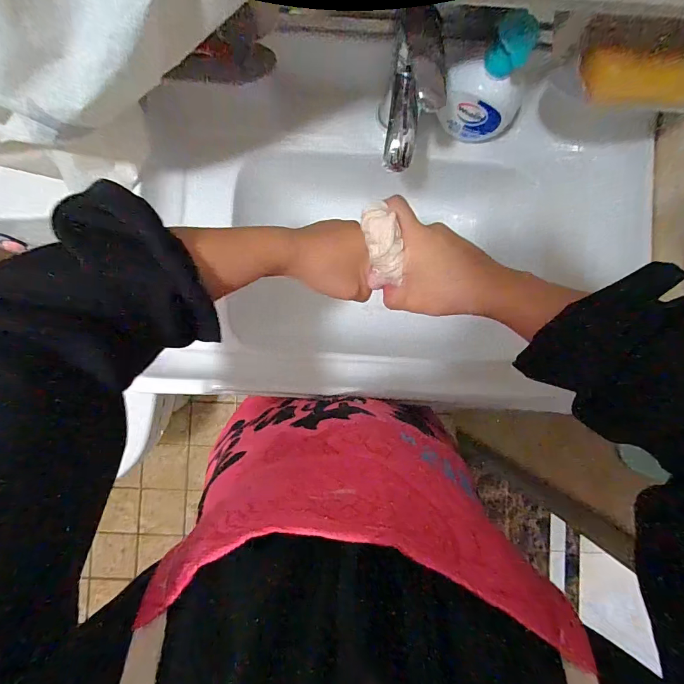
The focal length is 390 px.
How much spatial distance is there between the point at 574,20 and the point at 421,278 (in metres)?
0.336

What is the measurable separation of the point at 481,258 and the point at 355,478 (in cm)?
20.9

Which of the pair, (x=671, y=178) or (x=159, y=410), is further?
(x=159, y=410)

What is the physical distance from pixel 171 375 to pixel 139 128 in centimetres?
31.9

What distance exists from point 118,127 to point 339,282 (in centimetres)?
35.7

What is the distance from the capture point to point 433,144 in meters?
0.583

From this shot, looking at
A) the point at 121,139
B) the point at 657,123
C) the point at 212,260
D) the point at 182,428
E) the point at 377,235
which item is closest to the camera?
the point at 212,260

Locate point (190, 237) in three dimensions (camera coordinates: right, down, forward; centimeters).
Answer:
(-10.7, -7.4, 27.3)

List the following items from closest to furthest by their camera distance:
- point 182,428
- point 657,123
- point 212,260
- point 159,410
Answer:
point 212,260, point 657,123, point 159,410, point 182,428

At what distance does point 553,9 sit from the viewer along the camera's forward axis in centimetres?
40.2

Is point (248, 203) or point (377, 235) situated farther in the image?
point (248, 203)

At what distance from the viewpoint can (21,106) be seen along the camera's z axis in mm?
316

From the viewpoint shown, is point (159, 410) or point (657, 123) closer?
point (657, 123)

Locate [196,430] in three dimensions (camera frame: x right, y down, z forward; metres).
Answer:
(-0.490, 0.297, 1.304)

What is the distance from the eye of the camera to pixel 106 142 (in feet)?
1.538

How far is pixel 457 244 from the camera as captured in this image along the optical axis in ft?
1.099

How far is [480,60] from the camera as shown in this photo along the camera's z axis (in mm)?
455

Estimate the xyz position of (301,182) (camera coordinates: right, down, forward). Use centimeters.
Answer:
(-6.4, -24.9, 60.6)

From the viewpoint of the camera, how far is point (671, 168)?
1.682 feet

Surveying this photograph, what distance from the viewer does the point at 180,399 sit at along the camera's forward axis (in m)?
1.394

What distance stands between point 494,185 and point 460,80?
16.1cm

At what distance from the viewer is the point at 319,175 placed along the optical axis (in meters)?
0.610

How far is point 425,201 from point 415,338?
224 millimetres
